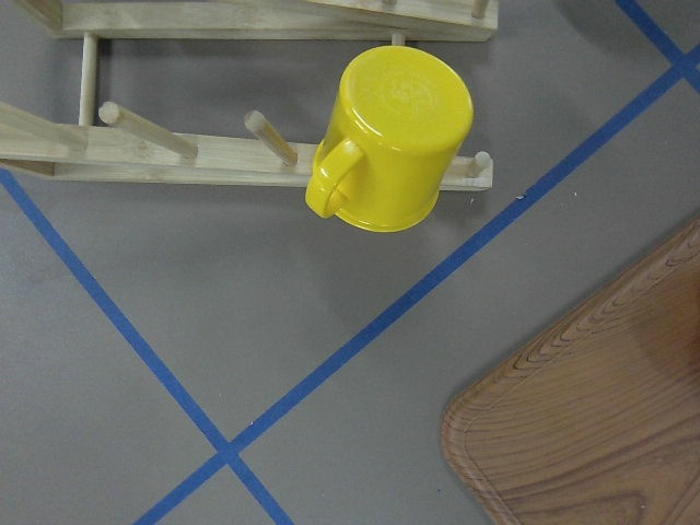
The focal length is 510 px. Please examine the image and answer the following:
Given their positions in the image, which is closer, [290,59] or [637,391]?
[637,391]

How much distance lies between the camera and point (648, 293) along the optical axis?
1.043 ft

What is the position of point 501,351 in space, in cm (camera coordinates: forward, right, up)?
(33.6, 10.0, -5.8)

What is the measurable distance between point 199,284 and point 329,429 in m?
0.133

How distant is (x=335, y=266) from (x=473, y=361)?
11.2 cm

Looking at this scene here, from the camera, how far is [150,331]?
0.354 meters

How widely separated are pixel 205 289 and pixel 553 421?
0.246 metres

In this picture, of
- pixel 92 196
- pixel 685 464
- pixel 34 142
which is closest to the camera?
pixel 34 142

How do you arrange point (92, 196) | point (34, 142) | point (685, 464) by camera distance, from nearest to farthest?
1. point (34, 142)
2. point (685, 464)
3. point (92, 196)

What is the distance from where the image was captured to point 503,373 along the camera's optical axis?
32.9 cm

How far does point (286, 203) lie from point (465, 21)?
0.534 feet

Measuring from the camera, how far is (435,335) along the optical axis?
1.114 ft

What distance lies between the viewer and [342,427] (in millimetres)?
344

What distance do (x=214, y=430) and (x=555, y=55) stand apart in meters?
0.341

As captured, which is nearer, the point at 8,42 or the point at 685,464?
the point at 685,464

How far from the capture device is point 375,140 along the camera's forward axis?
0.228m

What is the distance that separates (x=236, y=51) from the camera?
0.350 m

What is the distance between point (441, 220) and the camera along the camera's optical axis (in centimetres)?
34.0

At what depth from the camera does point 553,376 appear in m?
0.322

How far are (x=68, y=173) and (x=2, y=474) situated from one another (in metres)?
0.221

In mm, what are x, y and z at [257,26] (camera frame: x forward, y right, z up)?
(333, -61, 156)

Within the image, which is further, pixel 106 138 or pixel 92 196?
pixel 92 196

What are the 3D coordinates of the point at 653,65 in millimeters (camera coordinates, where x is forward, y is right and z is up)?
(330, 198, 130)
